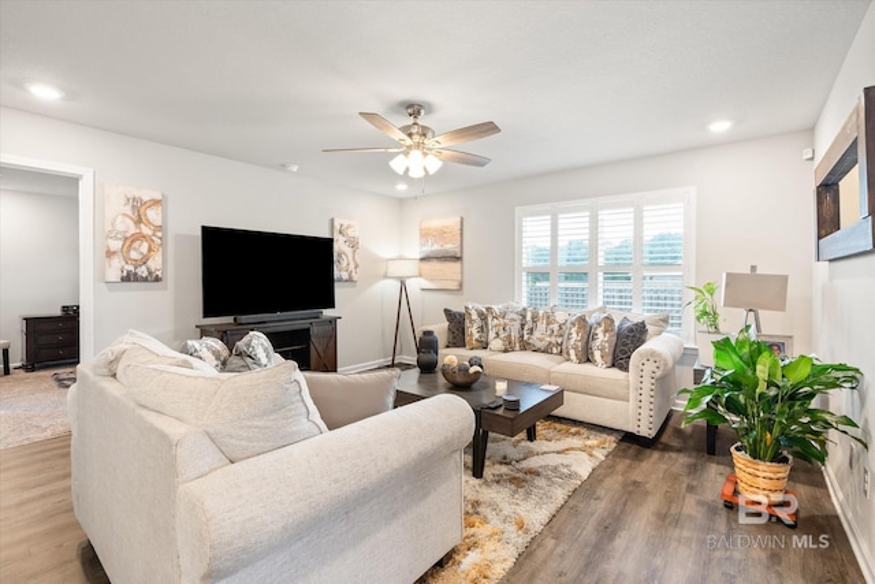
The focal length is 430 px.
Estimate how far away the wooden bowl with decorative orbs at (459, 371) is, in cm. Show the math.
Edge pixels: (440, 371), (483, 371)
Physical size ≈ 30.1 cm
Apparent size = 483 - 440 = 43 px
Depth = focal length * physical size / apparent size = 430 * 30.1 / 43 = 301.0 cm
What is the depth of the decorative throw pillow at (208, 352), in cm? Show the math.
Edge pixels: (182, 343), (226, 365)
Physical size ≈ 28.2 cm
Apparent size = sqrt((226 - 182)^2 + (365 - 343)^2) = 49 px
Depth = focal length * physical size / apparent size = 430 * 28.2 / 49 = 247.5 cm
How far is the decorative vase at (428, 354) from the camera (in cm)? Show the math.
Edge pixels: (427, 330), (427, 373)
Physical size ≈ 35.2 cm
Apparent size = 373 - 330 = 43 px
Depth = focal length * physical size / apparent size = 430 * 35.2 / 43 = 352.0 cm
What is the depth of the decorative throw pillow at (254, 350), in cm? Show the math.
Edge pixels: (248, 332), (275, 364)
Physical size ≈ 22.8 cm
Apparent size = sqrt((275 - 248)^2 + (364 - 332)^2) = 42 px
Depth = focal length * physical size / apparent size = 430 * 22.8 / 42 = 233.4 cm
